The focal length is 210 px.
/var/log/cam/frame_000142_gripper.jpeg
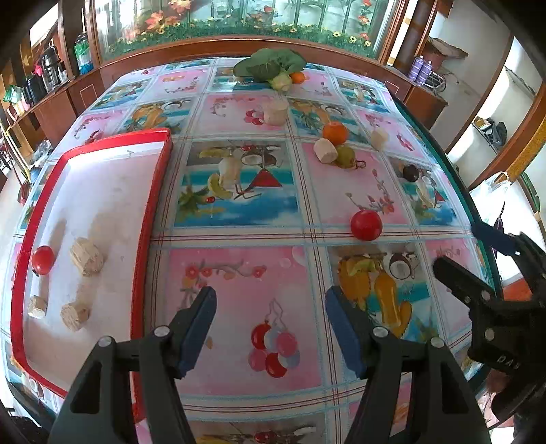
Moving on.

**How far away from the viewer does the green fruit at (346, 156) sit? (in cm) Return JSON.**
{"value_cm": 23.3}

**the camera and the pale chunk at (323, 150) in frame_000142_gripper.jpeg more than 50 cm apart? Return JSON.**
{"value": false}

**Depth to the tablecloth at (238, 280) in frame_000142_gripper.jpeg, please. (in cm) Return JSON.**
{"value_cm": 16.8}

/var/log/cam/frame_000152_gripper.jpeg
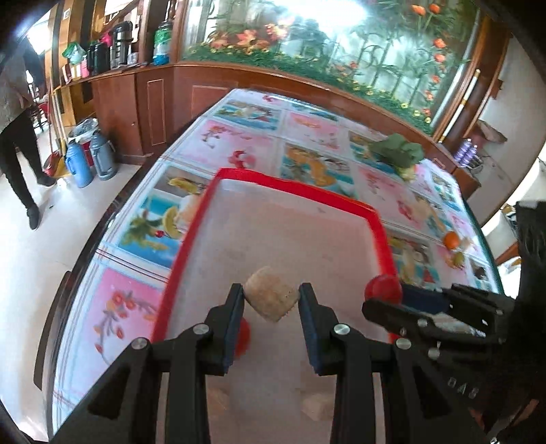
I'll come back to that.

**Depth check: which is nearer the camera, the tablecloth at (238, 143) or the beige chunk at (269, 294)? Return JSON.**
{"value": "beige chunk"}

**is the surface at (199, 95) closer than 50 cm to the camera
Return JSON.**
{"value": false}

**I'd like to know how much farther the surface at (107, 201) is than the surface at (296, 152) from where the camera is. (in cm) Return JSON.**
{"value_cm": 69.3}

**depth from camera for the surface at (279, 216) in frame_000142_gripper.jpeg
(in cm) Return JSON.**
{"value_cm": 20.1}

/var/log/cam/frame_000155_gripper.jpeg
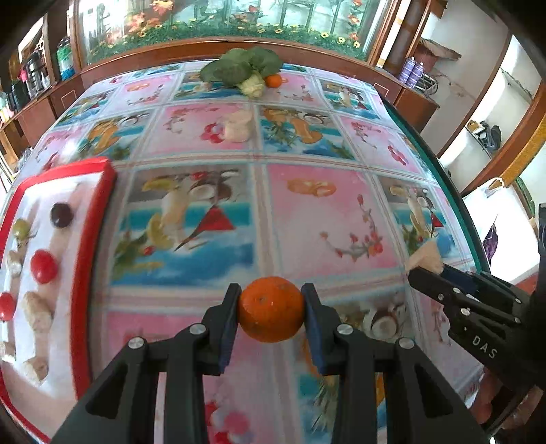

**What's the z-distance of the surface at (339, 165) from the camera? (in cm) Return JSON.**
{"value_cm": 23.6}

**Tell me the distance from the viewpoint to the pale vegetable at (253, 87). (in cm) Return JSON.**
{"value_cm": 26.9}

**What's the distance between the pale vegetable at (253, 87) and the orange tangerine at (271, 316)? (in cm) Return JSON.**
{"value_cm": 32.2}

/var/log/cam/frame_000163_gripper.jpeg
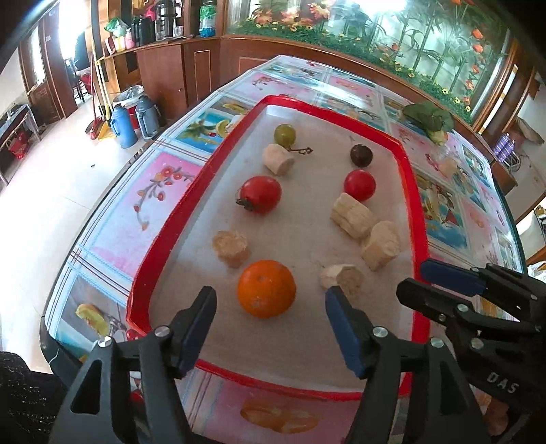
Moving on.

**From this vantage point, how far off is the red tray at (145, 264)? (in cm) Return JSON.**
{"value_cm": 11.5}

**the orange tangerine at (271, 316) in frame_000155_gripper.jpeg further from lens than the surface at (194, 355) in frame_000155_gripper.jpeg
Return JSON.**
{"value": true}

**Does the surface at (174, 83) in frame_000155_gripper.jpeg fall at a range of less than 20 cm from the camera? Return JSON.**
{"value": false}

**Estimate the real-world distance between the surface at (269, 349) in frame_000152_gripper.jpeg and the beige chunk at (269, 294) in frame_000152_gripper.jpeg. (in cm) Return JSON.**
{"value_cm": 7.0}

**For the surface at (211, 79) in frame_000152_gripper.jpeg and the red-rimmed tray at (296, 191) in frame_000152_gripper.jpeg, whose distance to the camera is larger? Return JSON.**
{"value": "surface at (211, 79) in frame_000152_gripper.jpeg"}

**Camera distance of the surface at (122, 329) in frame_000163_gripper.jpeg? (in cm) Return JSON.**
{"value_cm": 11.4}

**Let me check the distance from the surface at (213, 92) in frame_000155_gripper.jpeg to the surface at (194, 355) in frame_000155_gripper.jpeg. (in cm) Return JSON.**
{"value_cm": 37.4}

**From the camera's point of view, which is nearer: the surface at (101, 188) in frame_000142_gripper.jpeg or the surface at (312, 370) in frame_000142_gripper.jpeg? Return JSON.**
{"value": "surface at (312, 370) in frame_000142_gripper.jpeg"}

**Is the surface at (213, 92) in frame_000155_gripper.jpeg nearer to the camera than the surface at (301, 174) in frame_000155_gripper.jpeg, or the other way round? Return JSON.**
{"value": "surface at (301, 174) in frame_000155_gripper.jpeg"}

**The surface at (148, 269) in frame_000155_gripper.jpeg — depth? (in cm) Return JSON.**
{"value_cm": 14.4}

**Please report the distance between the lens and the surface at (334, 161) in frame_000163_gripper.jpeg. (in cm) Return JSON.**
{"value_cm": 22.2}

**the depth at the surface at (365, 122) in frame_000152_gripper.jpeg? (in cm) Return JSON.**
{"value_cm": 104.9}

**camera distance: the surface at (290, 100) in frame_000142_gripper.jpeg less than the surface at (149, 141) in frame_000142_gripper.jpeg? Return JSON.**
{"value": false}

